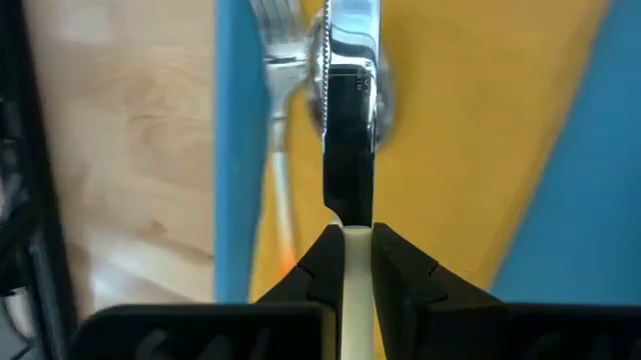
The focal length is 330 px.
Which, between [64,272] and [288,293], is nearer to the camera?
[288,293]

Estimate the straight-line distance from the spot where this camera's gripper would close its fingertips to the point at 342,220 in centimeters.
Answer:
1.2

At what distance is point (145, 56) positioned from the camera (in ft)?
0.719

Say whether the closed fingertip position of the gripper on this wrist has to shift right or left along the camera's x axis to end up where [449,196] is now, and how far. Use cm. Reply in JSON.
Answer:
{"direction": "right", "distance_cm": 4.5}

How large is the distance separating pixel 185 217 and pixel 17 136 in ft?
0.645

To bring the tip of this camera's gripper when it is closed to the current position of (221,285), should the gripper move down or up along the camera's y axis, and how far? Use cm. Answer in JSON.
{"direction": "down", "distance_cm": 4.8}

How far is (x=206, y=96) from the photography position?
0.203m

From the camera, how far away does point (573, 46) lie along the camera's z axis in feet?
0.361

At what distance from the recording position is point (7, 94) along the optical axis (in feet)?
0.927

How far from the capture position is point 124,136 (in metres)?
0.250

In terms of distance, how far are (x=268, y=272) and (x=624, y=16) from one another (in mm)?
197

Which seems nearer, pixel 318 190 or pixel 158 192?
pixel 318 190

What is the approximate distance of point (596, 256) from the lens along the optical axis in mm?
125

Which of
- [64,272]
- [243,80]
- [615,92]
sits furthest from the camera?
[64,272]

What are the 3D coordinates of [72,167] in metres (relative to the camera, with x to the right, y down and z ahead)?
(-0.232, -0.015, 0.297)

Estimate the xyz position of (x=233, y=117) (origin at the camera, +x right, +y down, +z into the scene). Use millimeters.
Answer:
(-48, -36, 176)

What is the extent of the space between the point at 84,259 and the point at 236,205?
24.6 cm

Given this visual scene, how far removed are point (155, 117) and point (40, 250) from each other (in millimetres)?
228

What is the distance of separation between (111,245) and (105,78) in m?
0.150

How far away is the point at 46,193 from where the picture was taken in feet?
1.027

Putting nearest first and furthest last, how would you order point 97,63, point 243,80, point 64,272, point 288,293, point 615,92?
1. point 288,293
2. point 615,92
3. point 243,80
4. point 97,63
5. point 64,272

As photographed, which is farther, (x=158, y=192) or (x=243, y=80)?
(x=158, y=192)

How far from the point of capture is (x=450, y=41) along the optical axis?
126 millimetres

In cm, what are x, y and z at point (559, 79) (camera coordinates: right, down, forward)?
(8.4, -3.7, 11.4)

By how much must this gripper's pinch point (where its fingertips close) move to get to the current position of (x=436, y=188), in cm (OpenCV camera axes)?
(4.0, -1.6, 3.4)

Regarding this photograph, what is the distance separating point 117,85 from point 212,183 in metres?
0.111

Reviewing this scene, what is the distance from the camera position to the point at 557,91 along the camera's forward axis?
0.115 metres
